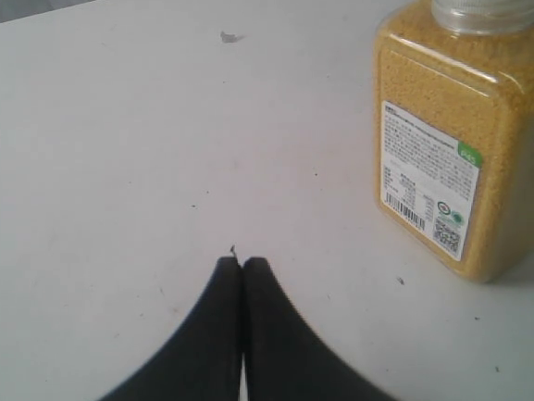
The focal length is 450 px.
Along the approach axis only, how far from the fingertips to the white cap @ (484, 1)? About 0.071 m.
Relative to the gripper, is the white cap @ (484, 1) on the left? No.
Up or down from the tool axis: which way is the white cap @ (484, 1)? Up.
